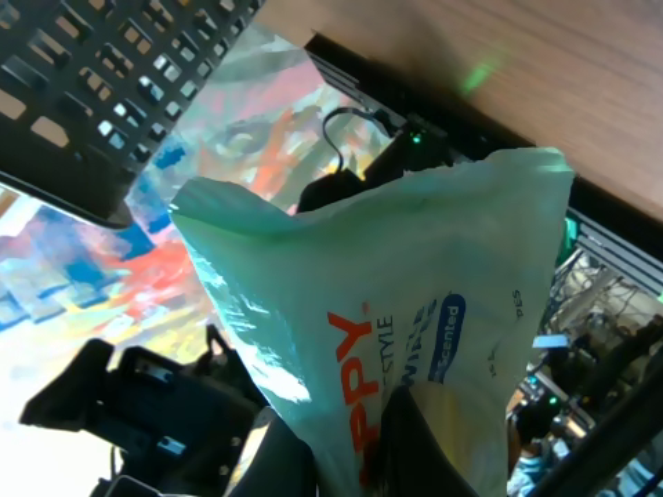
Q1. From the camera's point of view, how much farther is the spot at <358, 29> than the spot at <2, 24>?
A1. around 136mm

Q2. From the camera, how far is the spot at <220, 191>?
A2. around 74mm

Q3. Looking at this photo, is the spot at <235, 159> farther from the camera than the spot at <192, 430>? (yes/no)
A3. yes

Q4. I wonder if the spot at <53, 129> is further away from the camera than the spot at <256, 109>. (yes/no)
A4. no

